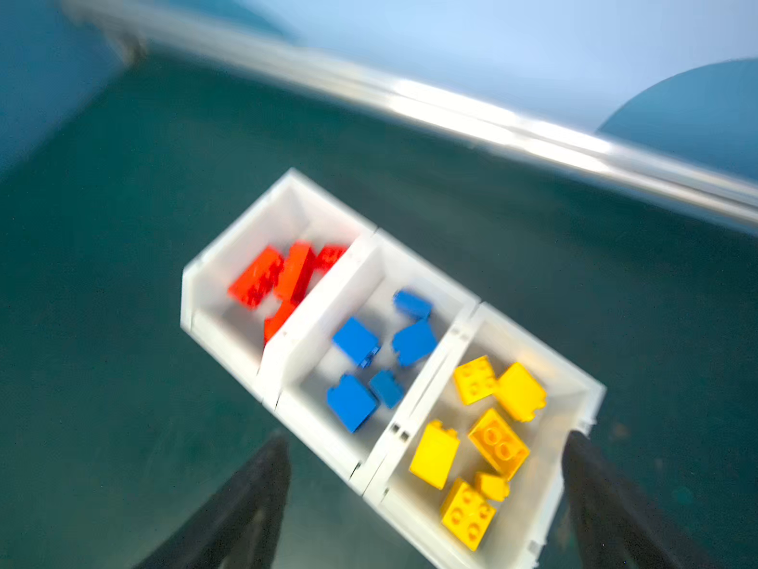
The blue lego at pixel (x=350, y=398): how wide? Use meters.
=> Looks like 0.041 meters.
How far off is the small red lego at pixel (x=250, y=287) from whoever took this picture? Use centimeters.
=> The depth is 34.6 centimeters.
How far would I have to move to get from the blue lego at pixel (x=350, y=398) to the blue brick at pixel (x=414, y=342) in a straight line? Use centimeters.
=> ~8.0 centimeters
